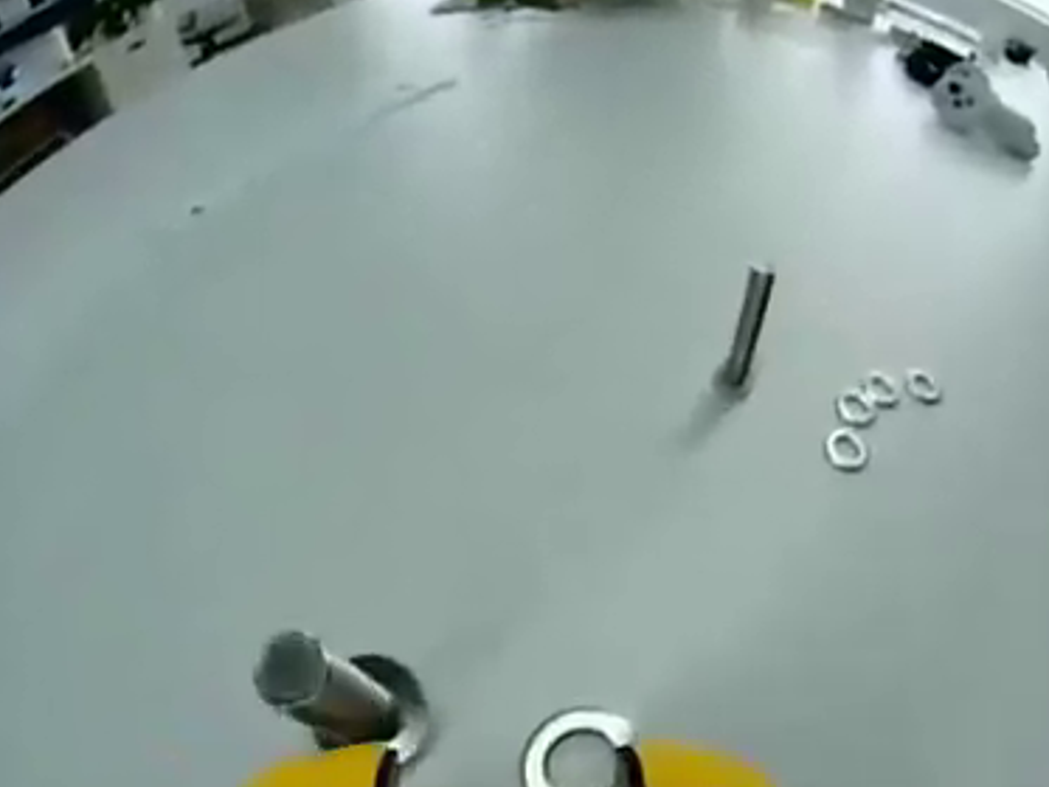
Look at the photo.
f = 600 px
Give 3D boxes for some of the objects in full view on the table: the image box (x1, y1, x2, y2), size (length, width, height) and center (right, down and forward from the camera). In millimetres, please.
- thin metal rod: [720, 267, 776, 391], [12, 9, 58], [84, -22, 217] mm

